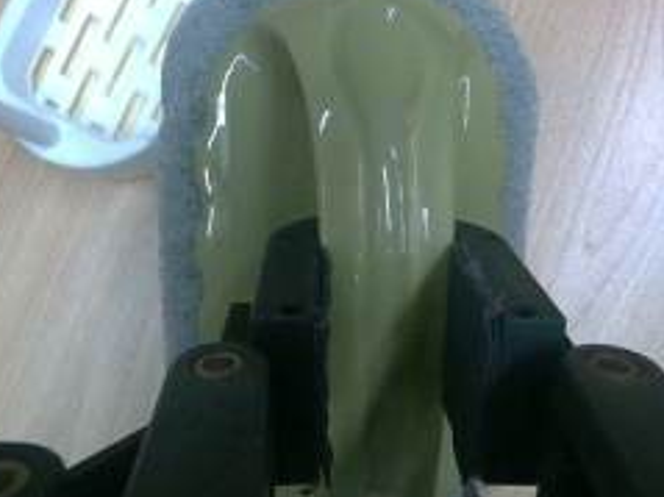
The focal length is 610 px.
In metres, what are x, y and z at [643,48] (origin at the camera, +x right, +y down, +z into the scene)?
(0.097, -0.062, 0.188)

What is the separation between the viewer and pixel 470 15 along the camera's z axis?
12.4 centimetres

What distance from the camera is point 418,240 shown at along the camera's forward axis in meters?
0.096

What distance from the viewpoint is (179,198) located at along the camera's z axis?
0.126 meters

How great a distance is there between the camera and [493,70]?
125 millimetres

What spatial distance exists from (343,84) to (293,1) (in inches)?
0.78

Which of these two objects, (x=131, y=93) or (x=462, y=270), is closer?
(x=462, y=270)

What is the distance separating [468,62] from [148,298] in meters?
0.139

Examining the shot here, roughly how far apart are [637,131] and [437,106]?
0.392 ft

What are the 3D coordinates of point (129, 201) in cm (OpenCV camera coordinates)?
(-7.0, -1.6, 20.7)

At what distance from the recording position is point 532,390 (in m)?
0.078

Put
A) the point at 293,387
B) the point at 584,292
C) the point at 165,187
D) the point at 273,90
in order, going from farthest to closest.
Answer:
the point at 584,292 → the point at 165,187 → the point at 273,90 → the point at 293,387

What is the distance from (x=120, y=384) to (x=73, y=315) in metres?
0.029

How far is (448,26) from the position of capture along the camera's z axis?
4.18 inches

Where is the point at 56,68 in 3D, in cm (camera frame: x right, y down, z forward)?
(-9.1, -6.0, 19.8)

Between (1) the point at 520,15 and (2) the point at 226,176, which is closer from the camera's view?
(2) the point at 226,176

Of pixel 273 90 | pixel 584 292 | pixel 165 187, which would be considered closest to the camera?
pixel 273 90

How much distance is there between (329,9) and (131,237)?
132 millimetres

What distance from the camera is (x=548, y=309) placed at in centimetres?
7.8

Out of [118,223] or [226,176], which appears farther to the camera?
[118,223]

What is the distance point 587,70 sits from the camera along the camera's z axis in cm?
19.0

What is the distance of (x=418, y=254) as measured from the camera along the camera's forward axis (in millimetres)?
96
